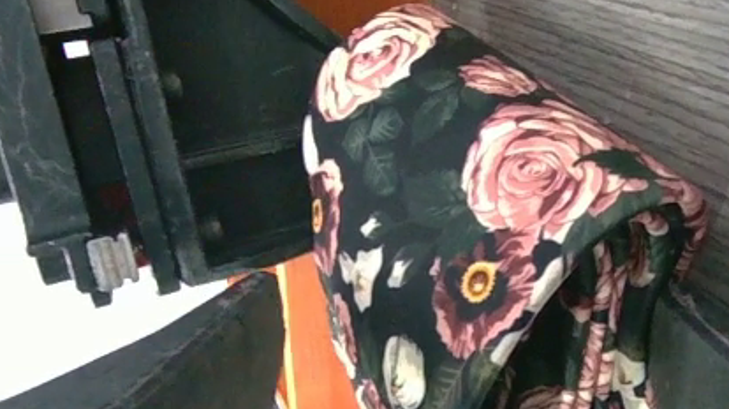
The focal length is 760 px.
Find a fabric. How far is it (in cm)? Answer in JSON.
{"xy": [506, 228], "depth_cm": 11.3}
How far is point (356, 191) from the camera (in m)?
0.14
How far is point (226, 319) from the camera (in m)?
0.12
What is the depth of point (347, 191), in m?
0.14
